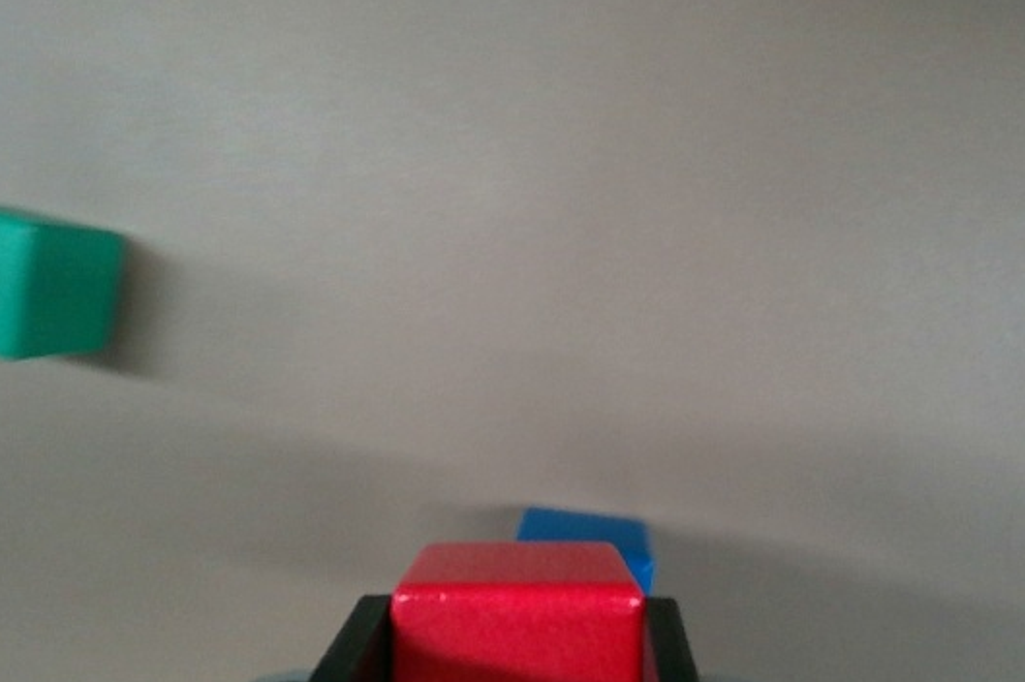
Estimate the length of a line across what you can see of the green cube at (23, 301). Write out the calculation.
Physical span ~ 5.0 cm
Edge pixels: (12, 358), (40, 218)
Span in the image = sqrt((40 - 12)**2 + (358 - 218)**2) = 143 px
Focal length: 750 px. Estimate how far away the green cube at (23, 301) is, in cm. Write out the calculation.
Depth = focal length * physical span / span in the image = 750 * 5.0 / 143 = 26.2 cm
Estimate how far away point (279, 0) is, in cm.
29.1
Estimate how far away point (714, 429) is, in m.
0.30
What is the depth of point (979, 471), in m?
0.30
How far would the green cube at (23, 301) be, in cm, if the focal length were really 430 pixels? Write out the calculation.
Depth = focal length * physical span / span in the image = 430 * 5.0 / 143 = 15.0 cm
